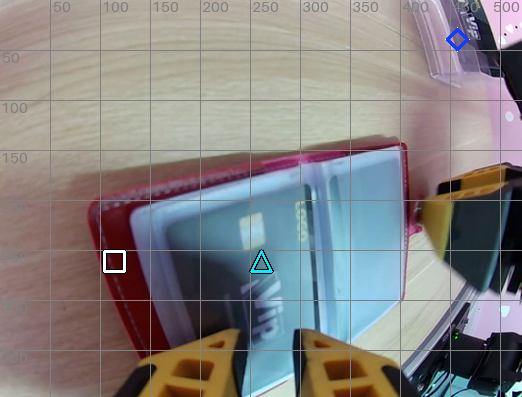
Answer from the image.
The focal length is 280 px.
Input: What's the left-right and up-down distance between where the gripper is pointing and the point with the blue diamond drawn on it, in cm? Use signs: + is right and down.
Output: [17.4, -14.3]
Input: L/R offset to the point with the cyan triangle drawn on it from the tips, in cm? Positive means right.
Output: -0.3
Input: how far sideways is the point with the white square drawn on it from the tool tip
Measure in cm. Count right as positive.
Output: -4.4
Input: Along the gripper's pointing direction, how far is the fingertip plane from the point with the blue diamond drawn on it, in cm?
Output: 15.1
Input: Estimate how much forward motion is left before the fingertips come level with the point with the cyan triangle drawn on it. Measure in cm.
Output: 1.3
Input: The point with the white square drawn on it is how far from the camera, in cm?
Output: 6.7
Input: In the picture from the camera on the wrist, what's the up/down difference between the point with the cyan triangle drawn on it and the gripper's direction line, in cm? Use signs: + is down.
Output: -2.6
